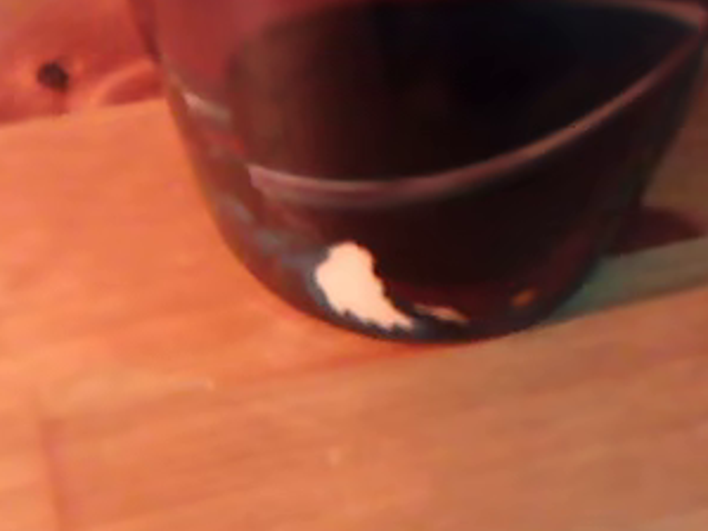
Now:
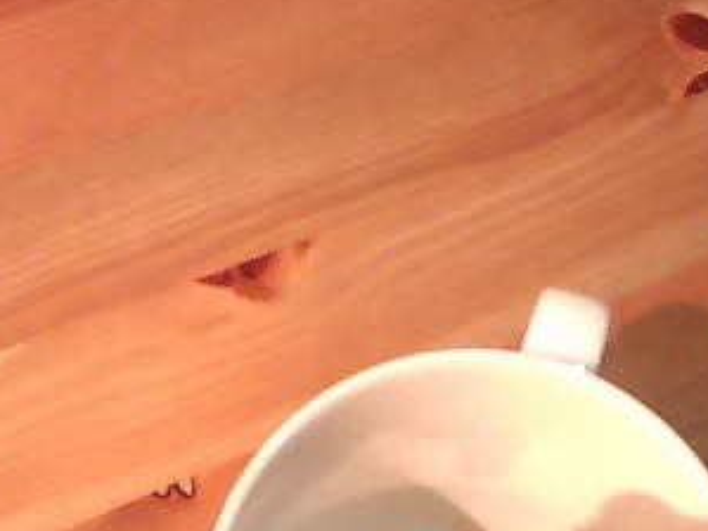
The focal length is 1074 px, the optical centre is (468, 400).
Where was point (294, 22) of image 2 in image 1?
out of view
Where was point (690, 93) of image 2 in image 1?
out of view
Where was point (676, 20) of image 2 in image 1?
out of view
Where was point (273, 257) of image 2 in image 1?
out of view
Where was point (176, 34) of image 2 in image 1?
out of view
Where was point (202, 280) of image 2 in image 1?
out of view
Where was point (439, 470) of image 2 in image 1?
out of view
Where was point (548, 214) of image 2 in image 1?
out of view
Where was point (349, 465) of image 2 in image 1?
out of view
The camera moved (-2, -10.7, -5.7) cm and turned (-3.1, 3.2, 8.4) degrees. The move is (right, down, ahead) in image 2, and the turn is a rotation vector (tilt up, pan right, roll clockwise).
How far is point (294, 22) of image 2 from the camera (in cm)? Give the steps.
Same point in image 1: out of view, so can't triangulate
Depth by eye ~ 29.2 cm
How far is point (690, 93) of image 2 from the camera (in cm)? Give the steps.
Same point in image 1: out of view, so can't triangulate
Depth by eye ~ 29.6 cm
